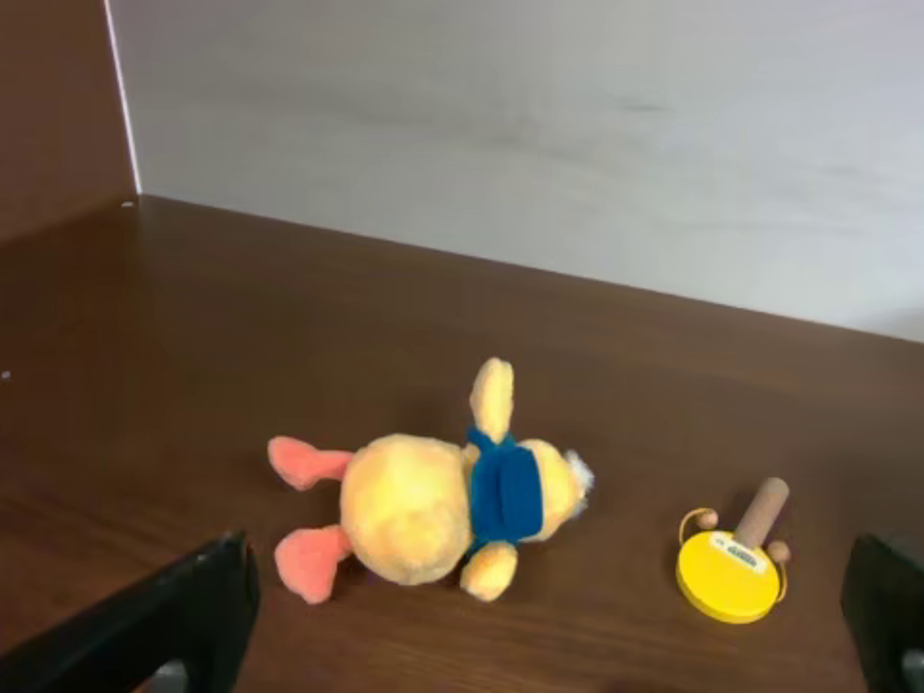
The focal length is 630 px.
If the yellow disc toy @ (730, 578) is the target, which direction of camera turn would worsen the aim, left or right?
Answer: left
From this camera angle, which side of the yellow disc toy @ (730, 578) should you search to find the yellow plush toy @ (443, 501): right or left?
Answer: left
